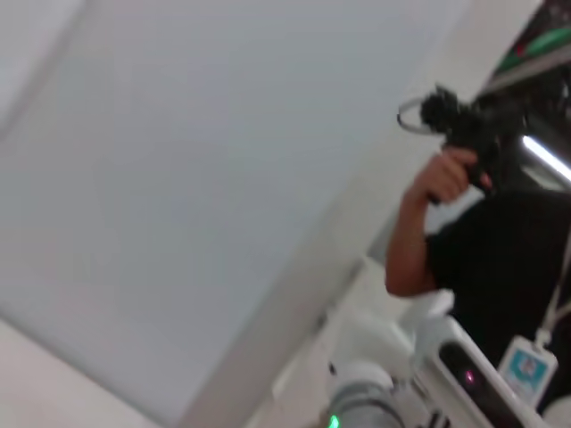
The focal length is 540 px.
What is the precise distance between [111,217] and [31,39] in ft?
0.72

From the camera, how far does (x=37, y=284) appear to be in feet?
2.24

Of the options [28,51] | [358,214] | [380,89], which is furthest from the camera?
[358,214]

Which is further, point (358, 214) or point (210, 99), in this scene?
point (358, 214)

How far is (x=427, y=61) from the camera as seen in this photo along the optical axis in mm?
704

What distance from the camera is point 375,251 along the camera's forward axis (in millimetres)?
1688

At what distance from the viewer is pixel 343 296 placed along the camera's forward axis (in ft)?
5.47

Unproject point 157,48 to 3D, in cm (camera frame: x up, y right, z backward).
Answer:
(20.6, -14.9, -66.9)

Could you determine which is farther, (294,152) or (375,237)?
(375,237)

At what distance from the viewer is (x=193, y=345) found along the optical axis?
70.4cm

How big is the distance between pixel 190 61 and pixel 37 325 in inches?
15.03

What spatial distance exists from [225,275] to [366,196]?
1.02m

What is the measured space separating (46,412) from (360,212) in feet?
3.99

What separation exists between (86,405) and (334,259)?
1094 mm

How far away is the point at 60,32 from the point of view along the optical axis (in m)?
0.65

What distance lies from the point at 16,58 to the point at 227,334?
0.41m

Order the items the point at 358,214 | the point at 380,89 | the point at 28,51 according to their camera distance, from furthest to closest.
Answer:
the point at 358,214 → the point at 380,89 → the point at 28,51

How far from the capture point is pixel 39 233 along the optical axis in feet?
2.22

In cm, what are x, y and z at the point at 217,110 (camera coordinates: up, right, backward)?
(13.4, -7.8, -68.1)

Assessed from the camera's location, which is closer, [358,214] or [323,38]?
[323,38]

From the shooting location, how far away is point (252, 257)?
2.302 ft

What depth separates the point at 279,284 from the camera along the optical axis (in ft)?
2.37

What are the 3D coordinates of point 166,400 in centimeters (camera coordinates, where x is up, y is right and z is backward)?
(-23.8, -14.6, -70.6)
